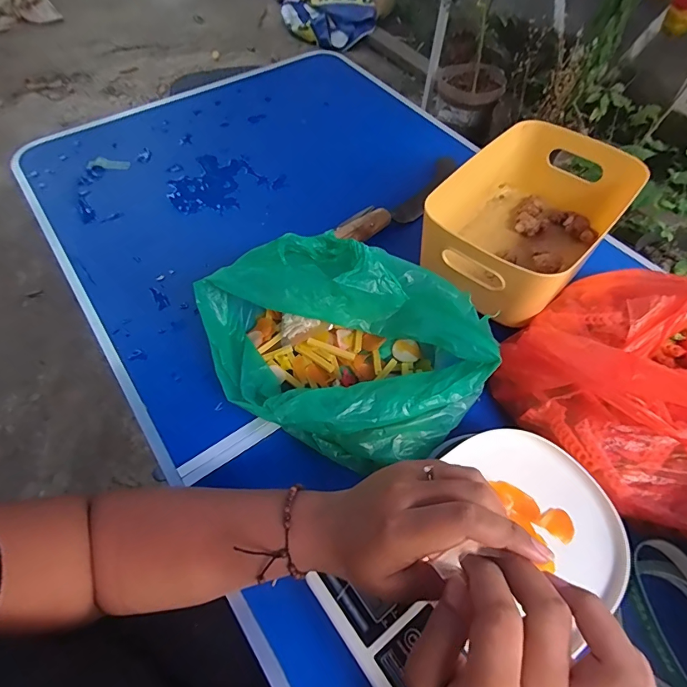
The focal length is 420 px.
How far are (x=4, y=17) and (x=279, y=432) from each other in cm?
245.4

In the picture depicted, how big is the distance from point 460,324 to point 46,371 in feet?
3.94

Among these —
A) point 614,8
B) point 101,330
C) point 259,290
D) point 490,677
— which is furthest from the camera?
point 614,8

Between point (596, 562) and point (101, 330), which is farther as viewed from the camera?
point (101, 330)

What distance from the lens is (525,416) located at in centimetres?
38.7

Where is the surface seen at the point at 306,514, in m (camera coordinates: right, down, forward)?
(-0.025, 0.118, 0.289)

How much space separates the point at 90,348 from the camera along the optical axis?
1.16 metres

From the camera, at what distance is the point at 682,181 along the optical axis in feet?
3.44

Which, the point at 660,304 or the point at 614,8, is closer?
the point at 660,304

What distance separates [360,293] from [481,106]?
4.748 ft

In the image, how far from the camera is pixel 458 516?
0.22 m

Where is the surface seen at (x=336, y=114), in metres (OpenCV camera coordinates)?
(-0.012, -0.393, 0.721)

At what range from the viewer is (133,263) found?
520mm

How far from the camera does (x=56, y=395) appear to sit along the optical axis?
113.0 cm

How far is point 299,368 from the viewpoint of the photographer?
0.44 m

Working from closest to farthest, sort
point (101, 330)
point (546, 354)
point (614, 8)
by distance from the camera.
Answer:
point (546, 354) → point (101, 330) → point (614, 8)

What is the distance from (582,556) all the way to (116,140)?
750 mm

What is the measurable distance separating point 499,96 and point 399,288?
1430 mm

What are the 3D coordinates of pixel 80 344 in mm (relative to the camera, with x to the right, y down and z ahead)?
(-729, 4, 1162)

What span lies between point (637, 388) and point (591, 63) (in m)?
1.35

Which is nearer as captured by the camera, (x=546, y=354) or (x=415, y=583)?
(x=415, y=583)

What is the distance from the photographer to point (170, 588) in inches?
12.10

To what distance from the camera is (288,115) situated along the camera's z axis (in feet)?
2.32
